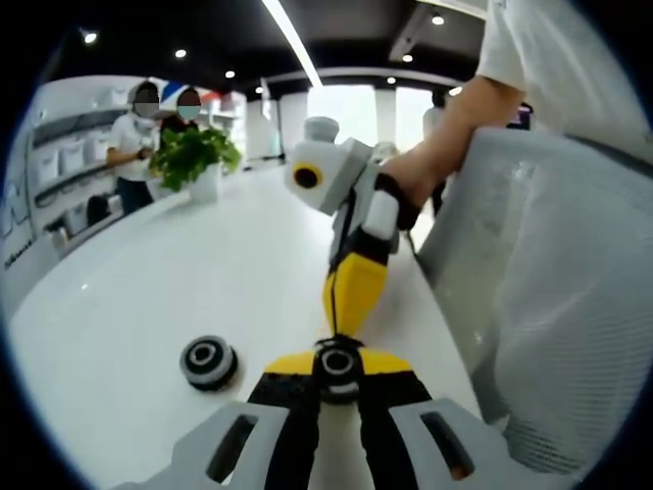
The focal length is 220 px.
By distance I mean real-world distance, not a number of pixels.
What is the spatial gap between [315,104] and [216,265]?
531.1cm

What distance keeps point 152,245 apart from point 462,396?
542mm

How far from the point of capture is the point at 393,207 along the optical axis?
0.144 m

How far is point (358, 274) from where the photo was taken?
127mm

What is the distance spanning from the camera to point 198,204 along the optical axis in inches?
25.41

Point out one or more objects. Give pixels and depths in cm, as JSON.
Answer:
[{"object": "wheel", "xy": [340, 364], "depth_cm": 11.9}, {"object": "potted plant", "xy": [189, 153], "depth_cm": 55.3}]

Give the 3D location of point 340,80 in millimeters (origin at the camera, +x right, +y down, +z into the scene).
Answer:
(172, -4026, 3981)

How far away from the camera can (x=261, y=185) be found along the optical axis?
0.844 meters

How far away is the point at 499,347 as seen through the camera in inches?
4.76

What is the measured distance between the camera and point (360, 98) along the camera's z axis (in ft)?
13.708

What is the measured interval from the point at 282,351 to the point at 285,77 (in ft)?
16.983

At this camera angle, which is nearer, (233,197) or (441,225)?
(441,225)

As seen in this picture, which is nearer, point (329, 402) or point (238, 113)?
point (329, 402)

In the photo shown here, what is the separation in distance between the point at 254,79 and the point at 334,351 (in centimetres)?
514.9

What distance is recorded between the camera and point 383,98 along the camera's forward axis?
4138mm

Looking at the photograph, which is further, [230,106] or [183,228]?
[230,106]

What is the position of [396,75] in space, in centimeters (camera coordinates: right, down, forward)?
(138.8, -384.7, 346.2)

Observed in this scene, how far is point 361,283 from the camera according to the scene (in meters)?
0.127
